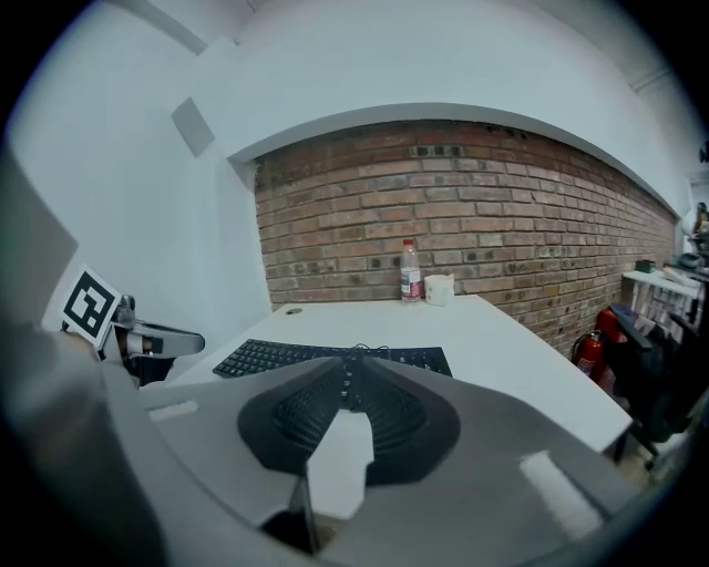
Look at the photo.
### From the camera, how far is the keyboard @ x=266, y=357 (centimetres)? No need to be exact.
30 cm

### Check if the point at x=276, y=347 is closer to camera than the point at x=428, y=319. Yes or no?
yes

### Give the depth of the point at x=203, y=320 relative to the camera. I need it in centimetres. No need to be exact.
45 cm

